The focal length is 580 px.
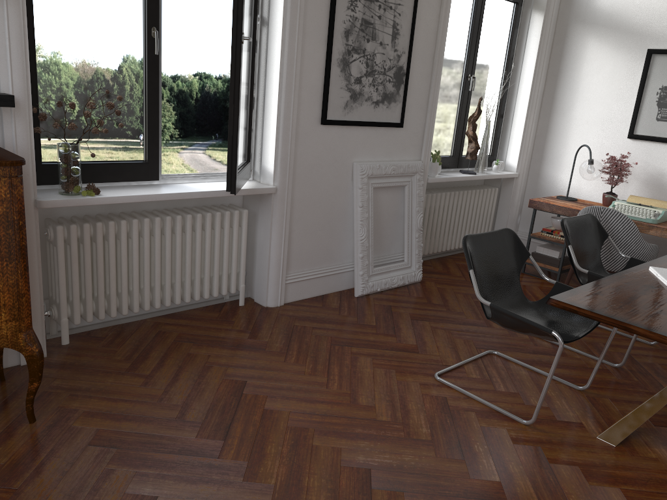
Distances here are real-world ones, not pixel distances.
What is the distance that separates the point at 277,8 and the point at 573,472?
3.18 metres

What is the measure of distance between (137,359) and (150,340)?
0.26 m

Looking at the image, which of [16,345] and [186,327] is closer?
[16,345]

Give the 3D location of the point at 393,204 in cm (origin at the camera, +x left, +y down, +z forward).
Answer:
(-52, -50, 495)

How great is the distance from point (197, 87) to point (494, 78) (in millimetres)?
3501

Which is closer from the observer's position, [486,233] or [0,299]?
[0,299]

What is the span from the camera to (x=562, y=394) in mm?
3374

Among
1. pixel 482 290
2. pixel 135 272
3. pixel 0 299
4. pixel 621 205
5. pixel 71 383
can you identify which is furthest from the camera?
pixel 621 205

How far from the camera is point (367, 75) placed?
170 inches

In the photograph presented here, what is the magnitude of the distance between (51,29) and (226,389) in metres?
2.13

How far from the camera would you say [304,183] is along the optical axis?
13.8ft

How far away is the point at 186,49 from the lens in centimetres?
682

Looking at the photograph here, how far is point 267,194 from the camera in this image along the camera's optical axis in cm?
407

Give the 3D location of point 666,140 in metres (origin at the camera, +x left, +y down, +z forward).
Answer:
(-3.06, -1.13, 5.31)

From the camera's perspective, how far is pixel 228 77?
23.9 feet

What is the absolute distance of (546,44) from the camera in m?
5.86

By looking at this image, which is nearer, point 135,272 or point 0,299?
point 0,299

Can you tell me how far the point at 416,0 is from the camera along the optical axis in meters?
4.44

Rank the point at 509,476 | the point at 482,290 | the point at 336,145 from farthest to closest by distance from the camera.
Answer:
the point at 336,145 > the point at 482,290 > the point at 509,476

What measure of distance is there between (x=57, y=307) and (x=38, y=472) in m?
1.28

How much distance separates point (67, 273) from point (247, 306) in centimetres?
129

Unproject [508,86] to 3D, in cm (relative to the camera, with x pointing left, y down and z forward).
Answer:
(-185, -186, 610)

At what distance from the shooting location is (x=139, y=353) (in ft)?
11.1
